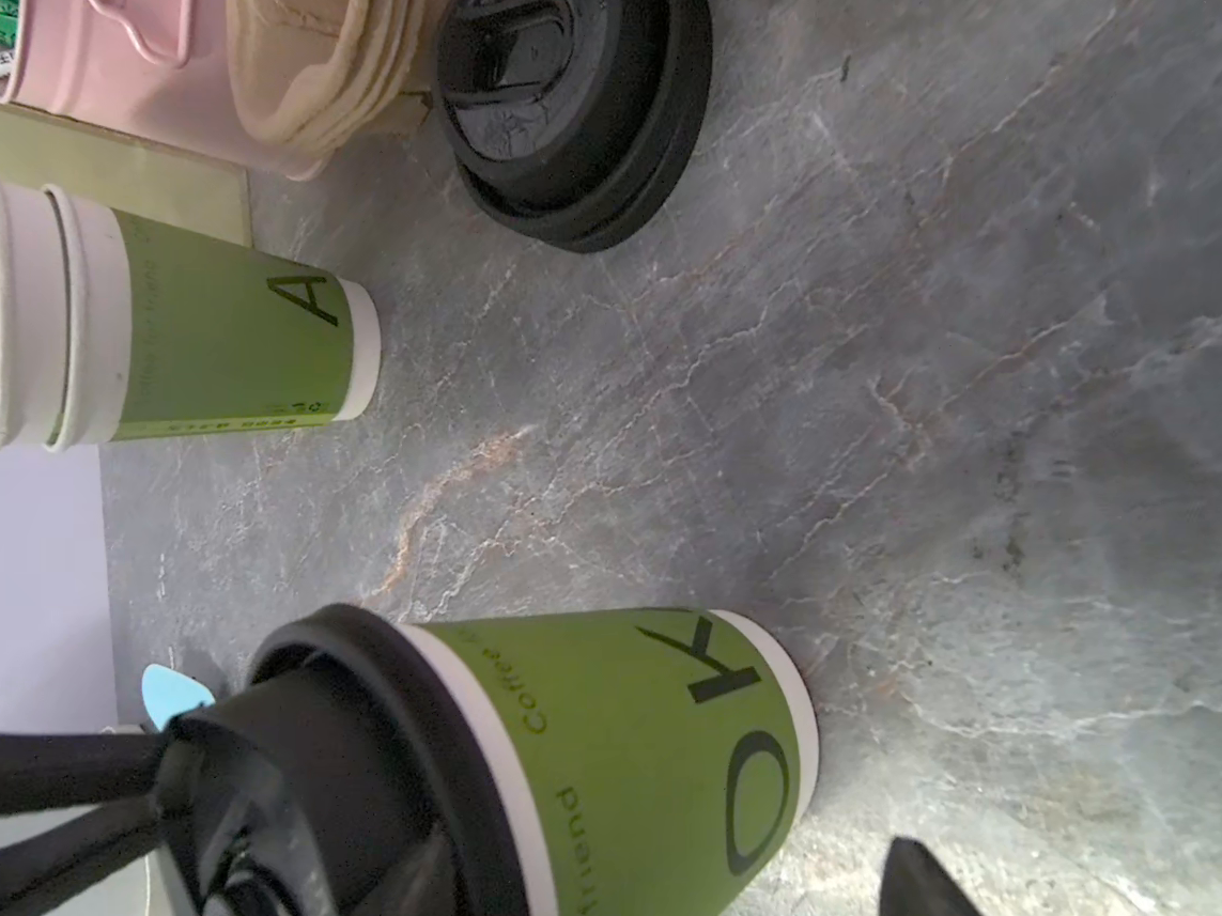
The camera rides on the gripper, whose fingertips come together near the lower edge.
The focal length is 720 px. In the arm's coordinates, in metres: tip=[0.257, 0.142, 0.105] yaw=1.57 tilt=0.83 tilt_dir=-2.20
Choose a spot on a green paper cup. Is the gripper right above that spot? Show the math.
Green paper cup: at (630, 797)
Where the gripper would land: (928, 699)
Error right in the picture ≈ -0.022 m
Error up in the picture ≈ -0.002 m
Picture right, in the arm's axes = (cos(yaw), sin(yaw)) = (cos(1.57), sin(1.57)) = (0.001, 1.000)
Picture up, in the arm's axes = (-sin(yaw), cos(yaw)) = (-1.000, 0.001)
Move = error right * picture right + error up * picture up = -0.022 * (0.001, 1.000) + (-0.002) * (-1.000, 0.001) = (0.002, -0.022) m
Target = tip + move = (0.257, 0.142) + (0.002, -0.022) = (0.259, 0.120) m
Length of the move = sqrt(0.002^2 + (-0.022)^2) = 0.022 m
Lined up (within 0.02 m)? 0.022 >= 0.02, so no
